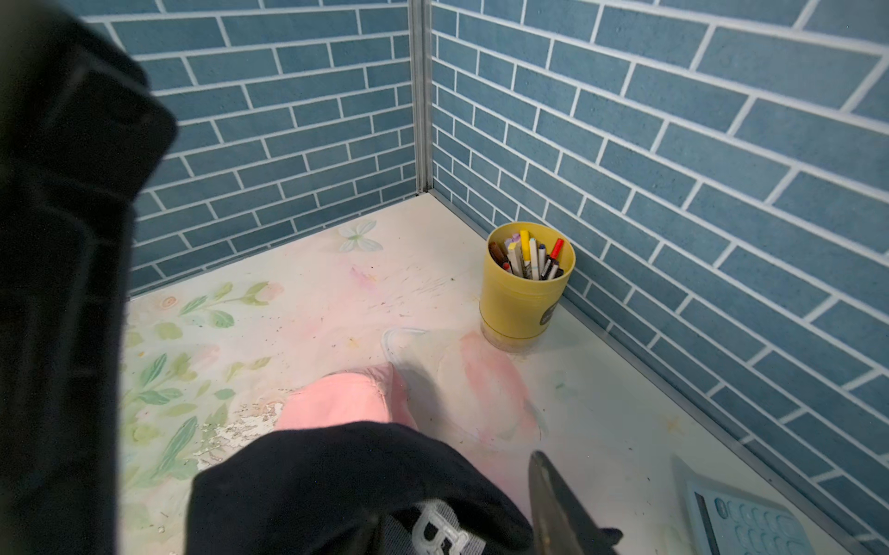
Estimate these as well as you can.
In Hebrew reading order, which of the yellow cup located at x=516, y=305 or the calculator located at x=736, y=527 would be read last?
The yellow cup.
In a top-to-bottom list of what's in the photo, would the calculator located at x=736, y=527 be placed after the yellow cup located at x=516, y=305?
Yes.
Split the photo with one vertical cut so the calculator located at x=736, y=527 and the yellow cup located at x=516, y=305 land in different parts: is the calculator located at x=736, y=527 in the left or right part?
Right.
